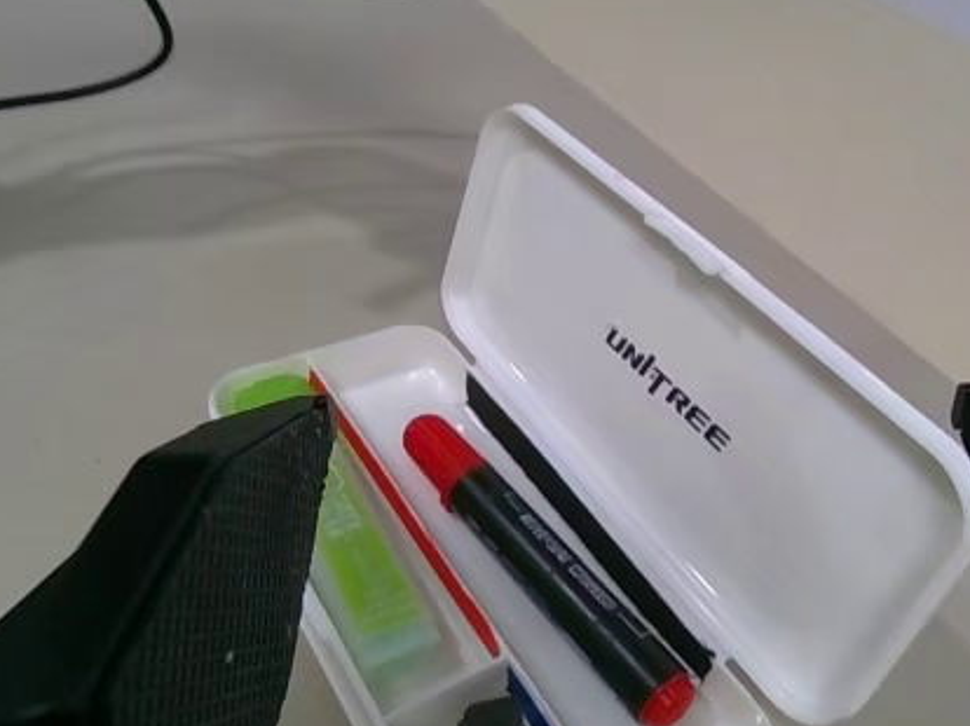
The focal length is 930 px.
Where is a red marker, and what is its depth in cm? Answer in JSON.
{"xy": [626, 654], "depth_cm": 25.1}
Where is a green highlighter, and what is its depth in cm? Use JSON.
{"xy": [383, 619], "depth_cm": 25.5}
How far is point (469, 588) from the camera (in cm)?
27.5
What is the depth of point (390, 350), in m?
0.35
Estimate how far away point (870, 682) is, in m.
0.24
